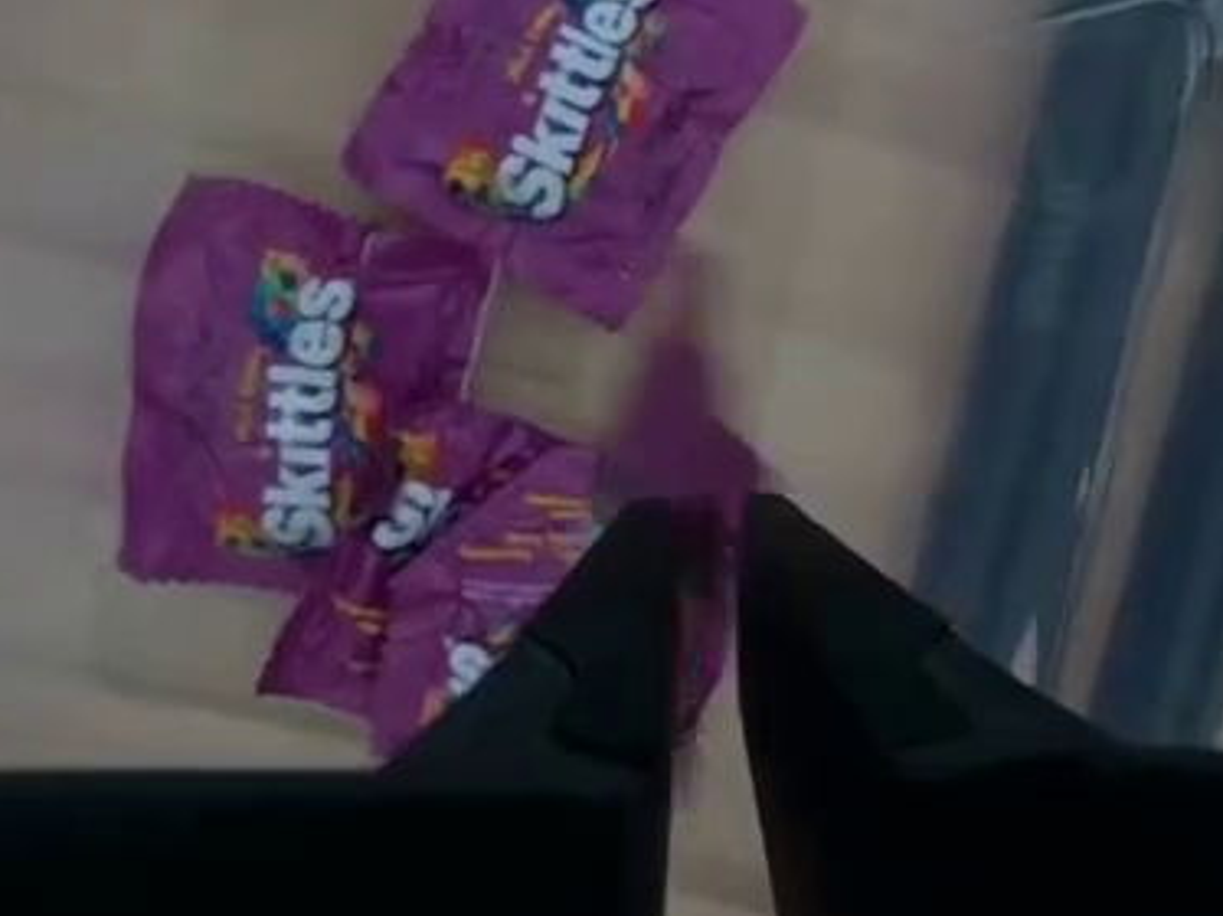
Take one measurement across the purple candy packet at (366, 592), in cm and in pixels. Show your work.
Physical size ≈ 7.0 cm
Opposite edges: (293, 695), (495, 413)
Size in the image = √((495 − 293)² + (695 − 413)²) = 347 px
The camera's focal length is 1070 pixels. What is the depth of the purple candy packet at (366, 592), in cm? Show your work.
Depth = focal length × physical size / size in the image = 1070 × 7.0 / 347 = 21.6 cm
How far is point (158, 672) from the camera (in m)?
0.232
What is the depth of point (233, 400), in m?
0.218
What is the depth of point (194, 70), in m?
0.225
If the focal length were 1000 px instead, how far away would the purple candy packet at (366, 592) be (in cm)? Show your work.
Depth = focal length × physical size / size in the image = 1000 × 7.0 / 347 = 20.2 cm
